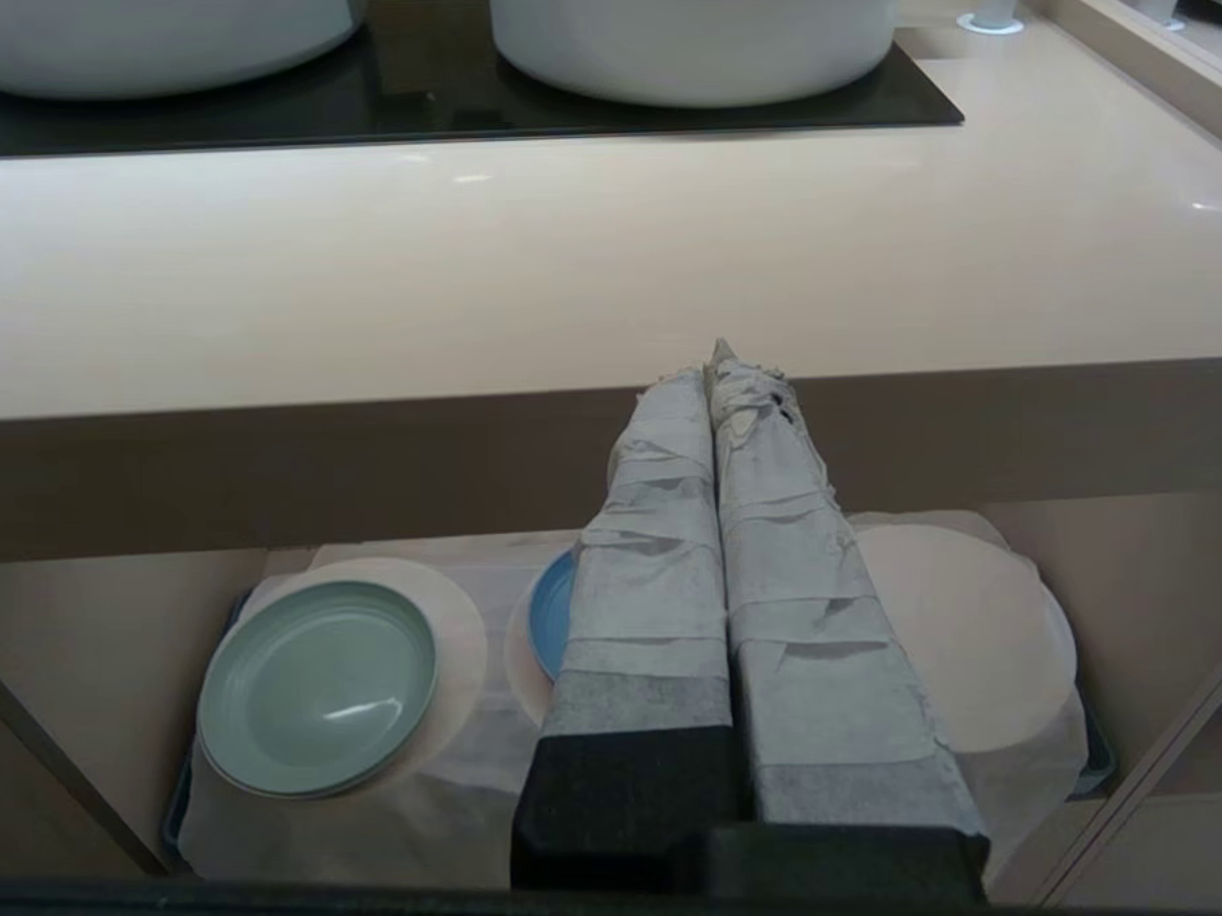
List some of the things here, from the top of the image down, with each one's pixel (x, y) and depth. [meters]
blue plate: [550, 596]; 0.766 m
white plate: [458, 626]; 0.766 m
white plate: [993, 649]; 0.752 m
green plate: [310, 695]; 0.715 m
dark gray tray: [1100, 766]; 0.715 m

